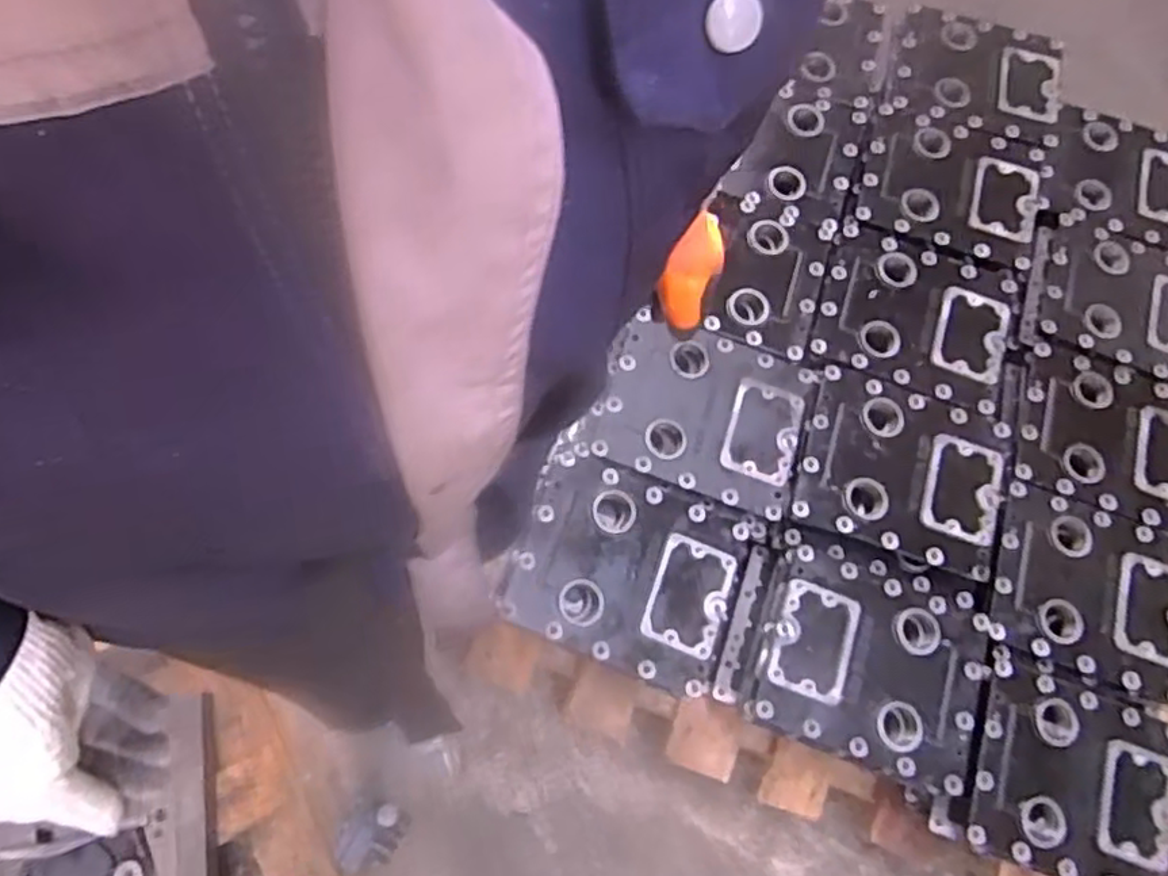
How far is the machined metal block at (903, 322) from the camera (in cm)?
113.8
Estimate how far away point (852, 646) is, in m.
0.970
